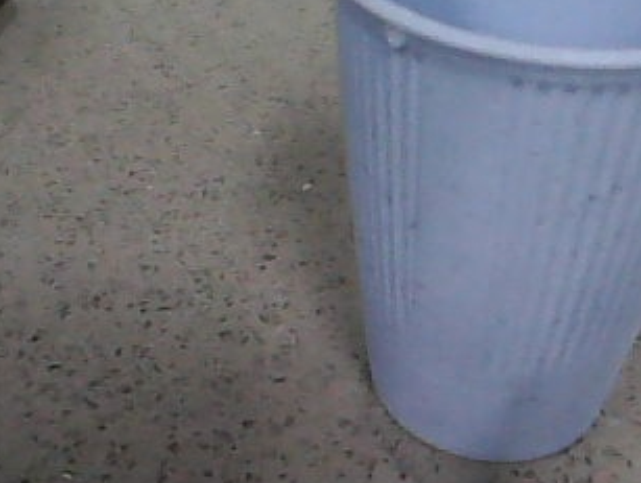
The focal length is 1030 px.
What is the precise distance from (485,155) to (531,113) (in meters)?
0.010

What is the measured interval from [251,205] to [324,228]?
0.078 feet

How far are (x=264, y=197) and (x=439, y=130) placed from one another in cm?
14.6

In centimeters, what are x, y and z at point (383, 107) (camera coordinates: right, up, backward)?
(1.0, 2.2, -16.7)

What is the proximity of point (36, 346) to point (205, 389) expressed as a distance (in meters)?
0.044

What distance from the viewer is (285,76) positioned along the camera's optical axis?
362 millimetres

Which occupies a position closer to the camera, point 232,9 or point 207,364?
point 207,364

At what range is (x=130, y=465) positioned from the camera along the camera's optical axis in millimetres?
223

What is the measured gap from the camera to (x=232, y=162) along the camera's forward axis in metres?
0.317

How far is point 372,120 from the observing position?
0.171 meters

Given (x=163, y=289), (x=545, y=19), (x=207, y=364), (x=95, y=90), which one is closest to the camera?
(x=545, y=19)

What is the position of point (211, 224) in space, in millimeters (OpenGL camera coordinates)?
(-31, 5, -291)

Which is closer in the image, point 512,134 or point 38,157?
point 512,134

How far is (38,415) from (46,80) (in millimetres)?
154

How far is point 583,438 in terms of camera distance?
230 mm

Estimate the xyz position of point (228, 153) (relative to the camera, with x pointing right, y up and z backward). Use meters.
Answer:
(-0.029, 0.027, -0.321)

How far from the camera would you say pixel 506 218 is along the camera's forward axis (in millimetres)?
165

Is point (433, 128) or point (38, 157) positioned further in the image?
point (38, 157)

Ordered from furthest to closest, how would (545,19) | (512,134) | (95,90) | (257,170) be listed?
(95,90) > (257,170) > (545,19) > (512,134)

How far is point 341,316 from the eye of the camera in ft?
0.858

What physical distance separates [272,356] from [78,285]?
0.185 feet

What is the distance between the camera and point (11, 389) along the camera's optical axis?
9.42 inches

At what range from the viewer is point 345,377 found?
0.244 metres
